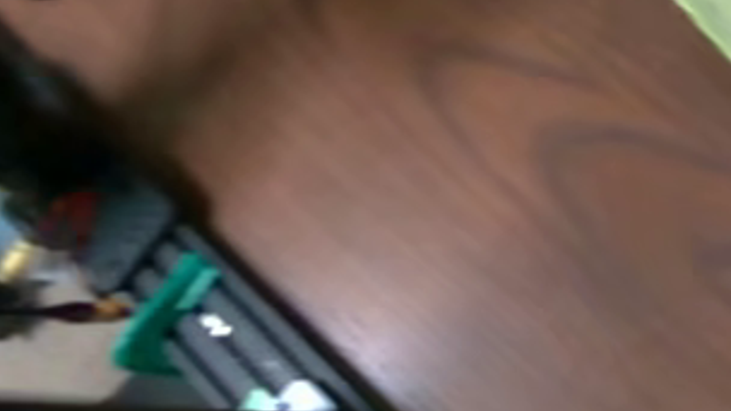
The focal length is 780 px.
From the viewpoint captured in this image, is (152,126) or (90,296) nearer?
(90,296)

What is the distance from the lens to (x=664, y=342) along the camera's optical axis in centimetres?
37.0

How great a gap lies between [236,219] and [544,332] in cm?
19.7

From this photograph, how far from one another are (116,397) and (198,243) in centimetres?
10.3

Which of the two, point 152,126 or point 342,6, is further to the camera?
point 152,126

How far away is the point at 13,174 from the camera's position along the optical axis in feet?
1.47

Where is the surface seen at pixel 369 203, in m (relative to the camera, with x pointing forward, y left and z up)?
(0.448, -0.002, 0.001)

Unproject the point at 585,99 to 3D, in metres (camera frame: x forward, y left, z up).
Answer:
(0.416, -0.118, 0.057)

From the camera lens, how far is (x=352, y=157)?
1.508 feet

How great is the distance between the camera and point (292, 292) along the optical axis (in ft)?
1.48

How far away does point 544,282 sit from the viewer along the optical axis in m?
0.40

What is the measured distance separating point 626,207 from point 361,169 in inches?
5.88

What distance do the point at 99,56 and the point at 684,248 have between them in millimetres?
408

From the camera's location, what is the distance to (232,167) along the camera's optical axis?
490 millimetres

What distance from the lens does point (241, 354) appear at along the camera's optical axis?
0.43 m

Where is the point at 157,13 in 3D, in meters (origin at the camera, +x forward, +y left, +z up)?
(0.546, 0.145, 0.135)

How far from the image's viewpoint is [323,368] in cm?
41.1

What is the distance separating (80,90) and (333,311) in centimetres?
25.9

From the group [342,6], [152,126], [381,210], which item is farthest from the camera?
[152,126]

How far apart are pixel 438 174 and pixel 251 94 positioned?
14.0cm

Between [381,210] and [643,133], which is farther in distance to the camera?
[381,210]

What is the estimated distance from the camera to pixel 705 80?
0.40 metres

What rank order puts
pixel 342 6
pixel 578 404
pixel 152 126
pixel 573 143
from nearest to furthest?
pixel 578 404 < pixel 573 143 < pixel 342 6 < pixel 152 126
